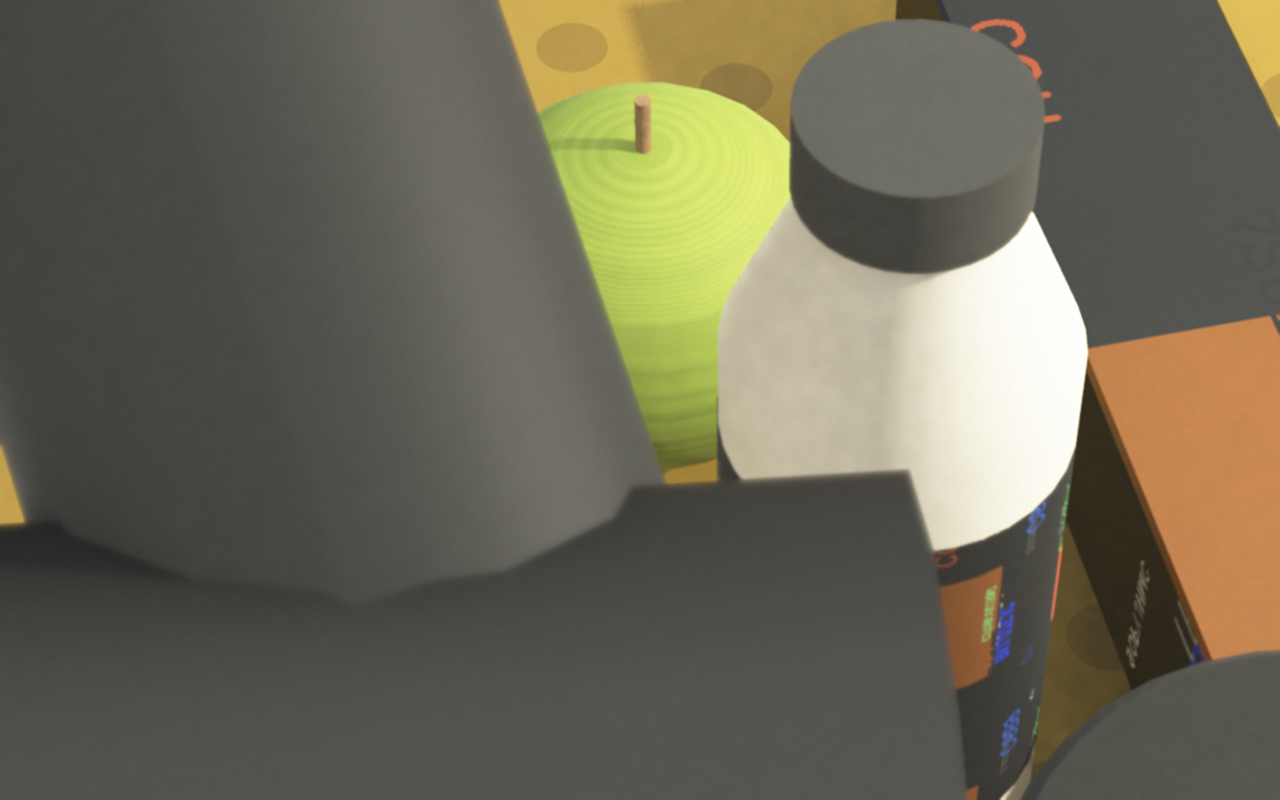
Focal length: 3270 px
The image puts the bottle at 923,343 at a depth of 15.5 inches.
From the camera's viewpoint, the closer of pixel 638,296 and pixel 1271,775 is pixel 1271,775.
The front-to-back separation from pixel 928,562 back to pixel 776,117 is 13.3 inches.
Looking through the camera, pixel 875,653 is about 9.3 inches away.
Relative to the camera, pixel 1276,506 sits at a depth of 18.6 inches.
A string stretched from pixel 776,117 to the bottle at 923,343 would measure 7.6 inches.
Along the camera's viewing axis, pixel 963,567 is 16.5 inches out.
